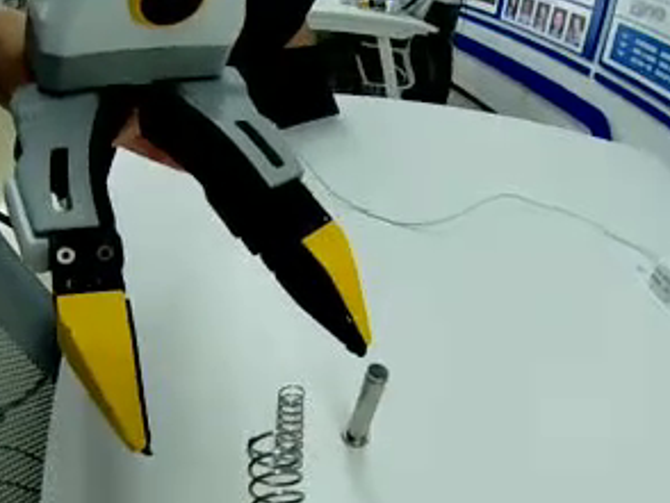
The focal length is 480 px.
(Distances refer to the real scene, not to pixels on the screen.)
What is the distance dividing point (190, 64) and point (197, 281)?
8.42 inches

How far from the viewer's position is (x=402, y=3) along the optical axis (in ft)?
7.649

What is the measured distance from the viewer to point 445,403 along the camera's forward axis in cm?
29.5

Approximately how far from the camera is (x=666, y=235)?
621 mm

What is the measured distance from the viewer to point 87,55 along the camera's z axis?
13.7cm

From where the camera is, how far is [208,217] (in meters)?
0.430

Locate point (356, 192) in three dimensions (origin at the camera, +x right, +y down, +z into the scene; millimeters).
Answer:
(23, -64, 511)

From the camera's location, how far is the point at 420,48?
2394 millimetres

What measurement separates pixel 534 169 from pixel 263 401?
0.578 meters

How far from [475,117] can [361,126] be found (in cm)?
28.0

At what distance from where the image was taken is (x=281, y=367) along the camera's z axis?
0.978ft

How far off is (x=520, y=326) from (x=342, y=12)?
2011 millimetres

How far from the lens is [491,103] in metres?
3.699

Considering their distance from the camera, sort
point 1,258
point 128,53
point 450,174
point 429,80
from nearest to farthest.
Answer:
point 128,53, point 1,258, point 450,174, point 429,80

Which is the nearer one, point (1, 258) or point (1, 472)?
point (1, 472)

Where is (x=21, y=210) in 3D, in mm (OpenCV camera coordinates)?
(-96, -17, 127)

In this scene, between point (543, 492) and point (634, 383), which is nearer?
point (543, 492)
